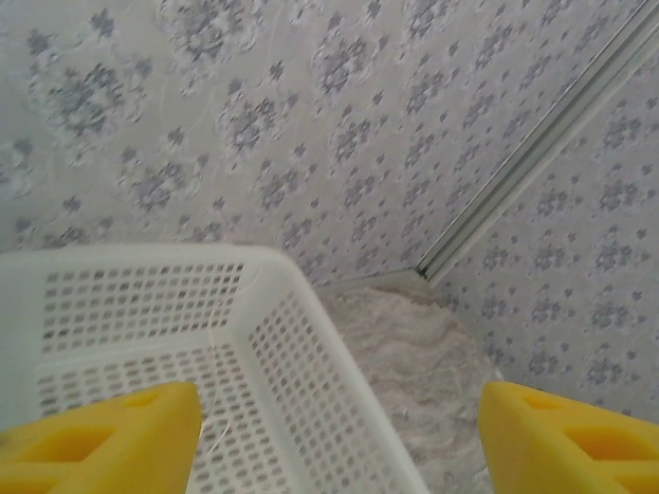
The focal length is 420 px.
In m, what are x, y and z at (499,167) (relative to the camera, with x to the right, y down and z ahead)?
(0.270, -0.125, 0.653)

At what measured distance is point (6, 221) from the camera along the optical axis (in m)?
0.276

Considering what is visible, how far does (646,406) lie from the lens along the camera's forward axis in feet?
1.874

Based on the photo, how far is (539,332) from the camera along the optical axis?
2.193 ft

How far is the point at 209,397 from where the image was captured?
387 mm

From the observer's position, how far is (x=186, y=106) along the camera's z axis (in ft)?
0.937

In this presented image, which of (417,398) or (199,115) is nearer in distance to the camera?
(199,115)

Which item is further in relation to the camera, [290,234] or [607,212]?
[607,212]

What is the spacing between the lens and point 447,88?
0.430 m

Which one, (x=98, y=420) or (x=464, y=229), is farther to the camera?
(x=464, y=229)

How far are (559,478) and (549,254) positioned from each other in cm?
66.6

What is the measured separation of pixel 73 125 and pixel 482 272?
0.653 metres

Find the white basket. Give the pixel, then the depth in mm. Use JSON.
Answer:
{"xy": [276, 272], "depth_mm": 418}

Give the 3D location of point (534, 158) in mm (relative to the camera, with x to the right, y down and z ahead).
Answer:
(317, -137, 634)

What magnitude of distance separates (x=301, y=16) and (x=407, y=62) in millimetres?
126

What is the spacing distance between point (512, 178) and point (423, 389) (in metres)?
0.362

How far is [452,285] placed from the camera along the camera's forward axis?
0.775 meters

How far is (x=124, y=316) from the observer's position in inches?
14.21
